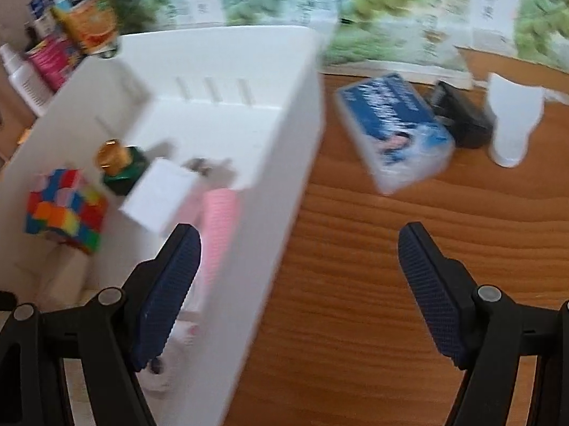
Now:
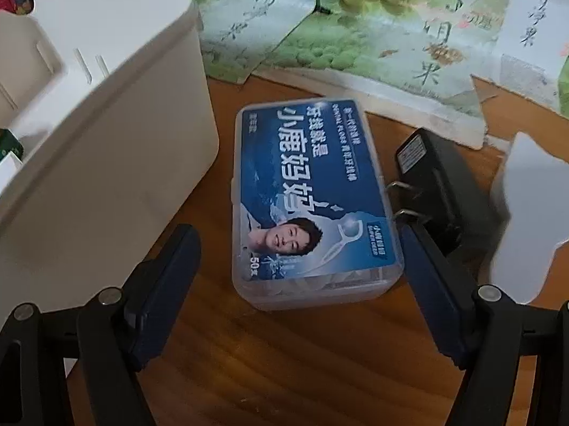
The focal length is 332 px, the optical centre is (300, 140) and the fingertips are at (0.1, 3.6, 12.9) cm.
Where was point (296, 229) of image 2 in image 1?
[398, 137]
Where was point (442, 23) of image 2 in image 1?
[430, 16]
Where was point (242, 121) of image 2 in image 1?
[341, 96]
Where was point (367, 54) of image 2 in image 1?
[387, 46]
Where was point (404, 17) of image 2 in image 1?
[402, 16]
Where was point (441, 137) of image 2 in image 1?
[450, 85]
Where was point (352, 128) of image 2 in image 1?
[403, 87]
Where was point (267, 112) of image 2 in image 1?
[354, 88]
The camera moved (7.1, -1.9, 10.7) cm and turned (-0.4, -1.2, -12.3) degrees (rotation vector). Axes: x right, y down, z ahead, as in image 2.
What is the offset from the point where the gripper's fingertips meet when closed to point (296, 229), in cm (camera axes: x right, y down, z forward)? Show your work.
Same point in image 1: (398, 137)
Lens distortion: small
Without the rotation = (398, 137) rotated by (0.4, 1.2, 12.3) degrees = (404, 156)
Shift in x = 404 - 296 = 108 px
Pixels from centre = 404 - 300 = 104 px
Depth = (focal length * move right - pixels from centre * move ahead) / shift = (332 * 7.1 - 104 * 10.7) / 108 = (2357.2 - 1112.8) / 108 = 1244.4 / 108 = 11.5 cm
Right of the camera = (x - centre x) * depth / focal length = (296 - 300) * 11.5 / 332 = -0.1 cm
Down from the camera = (y - centre y) * depth / focal length = (229 - 140) * 11.5 / 332 = 3.1 cm
Offset = (right, down, depth) - fingertips = (-0.1, 3.1, 11.5) - (0.1, 3.6, 12.9) = (-0.2, -0.5, -1.4) cm
Between the fingers? yes
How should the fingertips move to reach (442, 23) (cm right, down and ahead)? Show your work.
Same point in image 1: (430, 16)
Lens distortion: too large to triangulate
Depth ≈ 22.2 cm
Right of the camera ≈ 10.6 cm
Down from the camera ≈ -8.7 cm
Offset = (right, down, depth) - fingertips = (10.6, -8.7, 22.2) - (0.1, 3.6, 12.9) = (10.5, -12.3, 9.3) cm
Between the fingers? no
